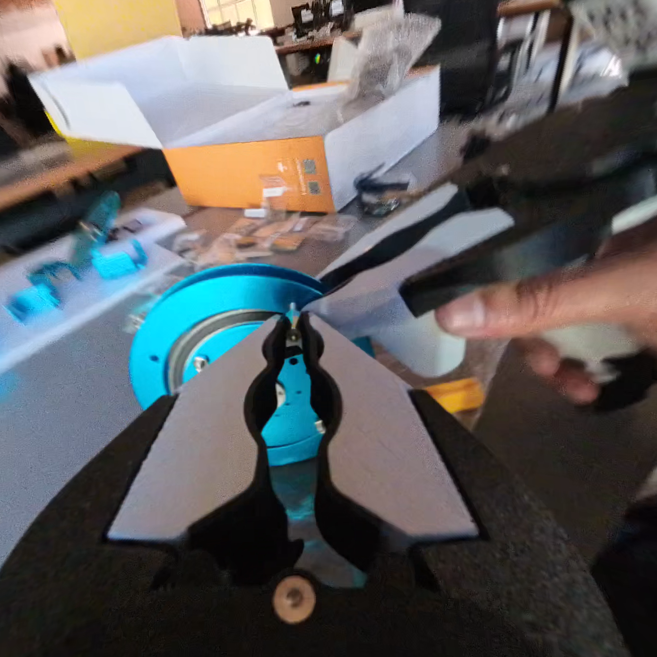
The distance from the camera to pixel (590,391) is 17 centimetres.
Measured point to point, pixel (642,73) and pixel (274,513) are 23 centimetres apart.
Between pixel (24,122) and pixel (120,336), the more distant from the lens is pixel (24,122).
Pixel (642,73) has a depth from the camera of 14 centimetres.
Measured from the camera, the closer of pixel (274,513) and pixel (467,558) is pixel (467,558).
The camera is separated from pixel (311,71) by 400 centimetres.
